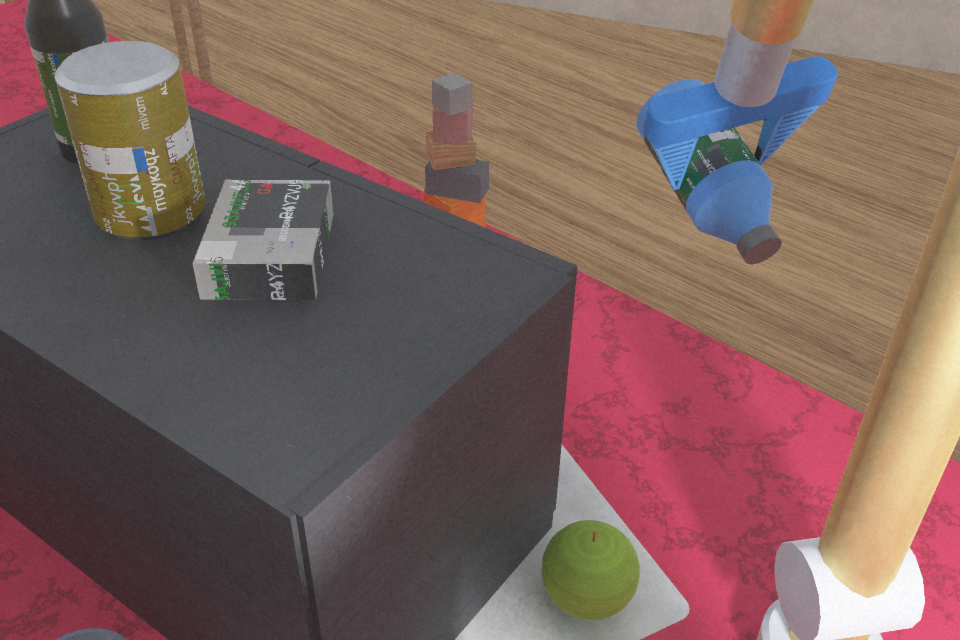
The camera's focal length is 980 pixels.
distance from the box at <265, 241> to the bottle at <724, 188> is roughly thirty-four centimetres
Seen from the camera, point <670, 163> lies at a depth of seventy-two centimetres.
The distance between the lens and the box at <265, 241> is sixty centimetres.
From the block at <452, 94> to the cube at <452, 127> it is four centimetres.
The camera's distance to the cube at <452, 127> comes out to one hundred two centimetres.
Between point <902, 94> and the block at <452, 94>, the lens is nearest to the block at <452, 94>.
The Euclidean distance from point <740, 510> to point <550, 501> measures sixteen centimetres.
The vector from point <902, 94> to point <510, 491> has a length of two hundred fifty-three centimetres.
